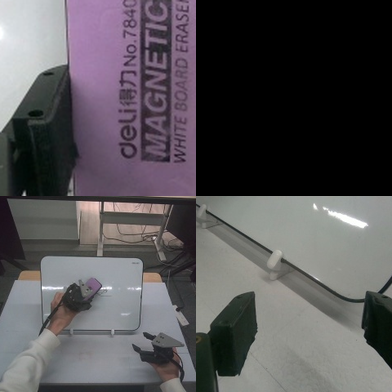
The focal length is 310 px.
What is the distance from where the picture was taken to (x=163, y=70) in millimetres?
94

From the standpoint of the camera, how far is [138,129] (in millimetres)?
98

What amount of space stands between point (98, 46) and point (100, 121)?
0.023 meters

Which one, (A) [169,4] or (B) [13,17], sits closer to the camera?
(A) [169,4]

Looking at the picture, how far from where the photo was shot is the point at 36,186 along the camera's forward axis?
83 mm

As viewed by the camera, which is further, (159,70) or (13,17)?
(13,17)

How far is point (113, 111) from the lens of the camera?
0.324 ft

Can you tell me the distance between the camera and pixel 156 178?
98 mm

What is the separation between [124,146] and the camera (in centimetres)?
9.9

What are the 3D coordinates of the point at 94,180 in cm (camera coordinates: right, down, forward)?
(-0.1, 2.7, 10.2)

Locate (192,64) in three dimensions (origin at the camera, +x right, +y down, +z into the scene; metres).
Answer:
(0.028, -0.010, 0.092)

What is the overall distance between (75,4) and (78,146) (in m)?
0.044

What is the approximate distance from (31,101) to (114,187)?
39 mm

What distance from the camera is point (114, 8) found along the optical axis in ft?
0.309

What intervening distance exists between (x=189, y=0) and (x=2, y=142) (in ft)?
0.208

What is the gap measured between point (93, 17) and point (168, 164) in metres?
0.051

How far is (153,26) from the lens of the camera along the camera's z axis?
0.093m

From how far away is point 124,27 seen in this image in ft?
0.311

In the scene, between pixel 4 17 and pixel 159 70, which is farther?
pixel 4 17

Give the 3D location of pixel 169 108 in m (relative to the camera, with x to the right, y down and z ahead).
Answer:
(0.022, 0.003, 0.095)
